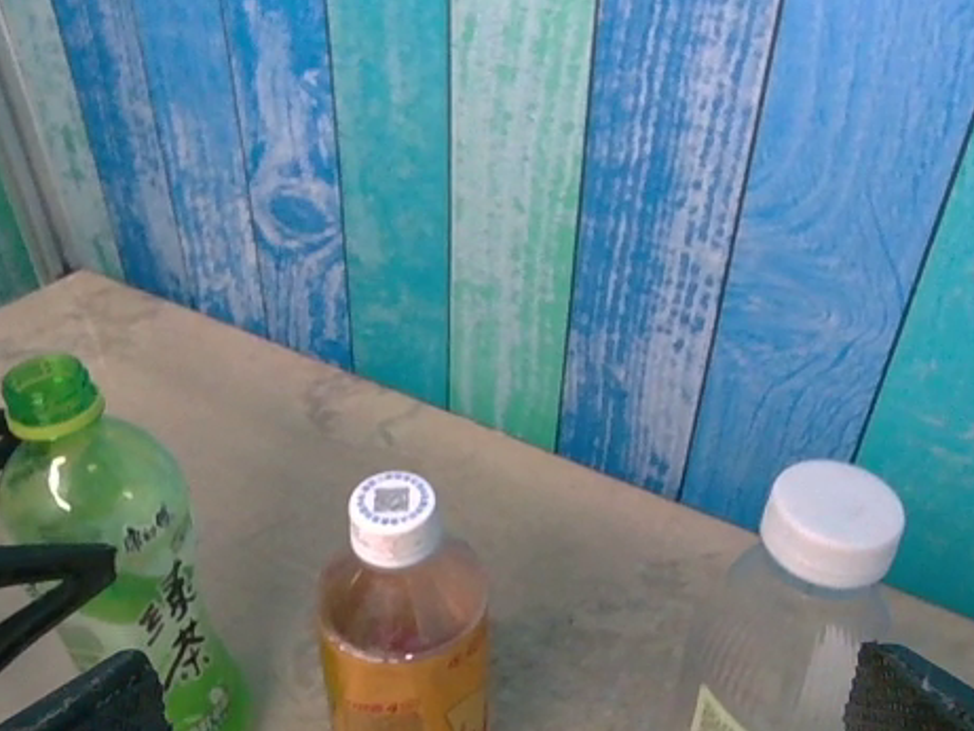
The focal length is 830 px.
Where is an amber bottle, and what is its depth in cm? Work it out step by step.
Location: (406, 677)
Edges: (320, 655), (489, 652)
Size in the image = sqrt((489 - 320)^2 + (655 - 652)^2) = 169 px
Physical size: about 6.1 cm
Distance = focal length * physical size / size in the image = 830 * 6.1 / 169 = 30.0 cm
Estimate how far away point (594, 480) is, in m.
0.557
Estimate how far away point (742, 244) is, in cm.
45.3
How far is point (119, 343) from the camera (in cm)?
69.0
